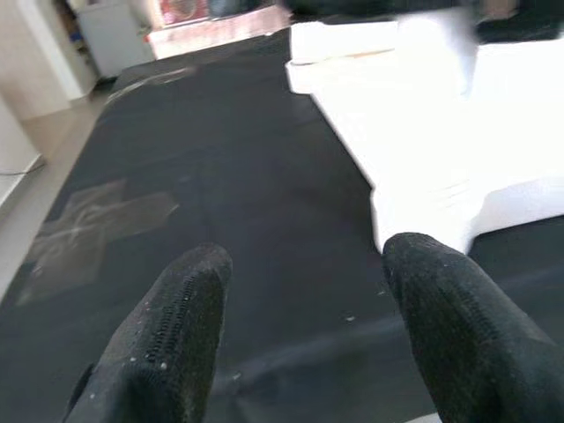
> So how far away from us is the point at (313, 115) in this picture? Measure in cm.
46.3 cm.
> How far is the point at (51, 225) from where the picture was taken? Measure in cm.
37.6 cm.
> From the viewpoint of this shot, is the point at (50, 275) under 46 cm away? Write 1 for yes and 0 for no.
1
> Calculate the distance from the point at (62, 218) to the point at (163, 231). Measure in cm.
13.5 cm.
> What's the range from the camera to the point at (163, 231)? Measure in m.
0.327 m.
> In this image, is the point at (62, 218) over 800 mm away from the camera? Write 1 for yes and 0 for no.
0
